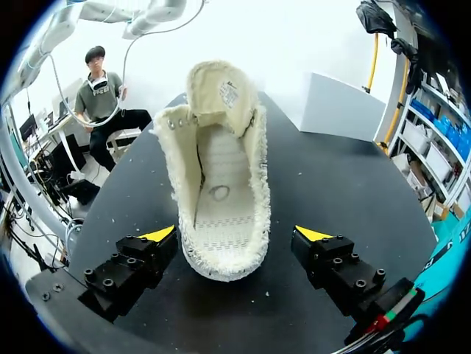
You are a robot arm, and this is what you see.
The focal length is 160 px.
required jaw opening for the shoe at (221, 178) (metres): 0.078
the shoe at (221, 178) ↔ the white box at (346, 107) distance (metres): 0.343
